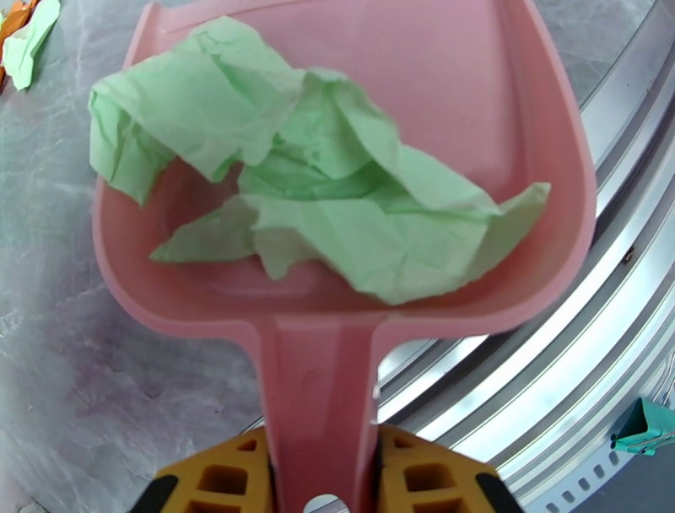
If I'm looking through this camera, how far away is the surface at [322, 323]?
That's 68 mm.

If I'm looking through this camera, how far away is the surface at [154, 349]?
That's 139 mm.

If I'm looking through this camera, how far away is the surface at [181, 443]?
That's 149 mm.

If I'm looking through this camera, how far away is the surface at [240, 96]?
That's 78 mm.

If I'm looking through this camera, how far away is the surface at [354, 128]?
That's 83 mm.

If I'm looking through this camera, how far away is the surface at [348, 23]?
That's 99 mm.

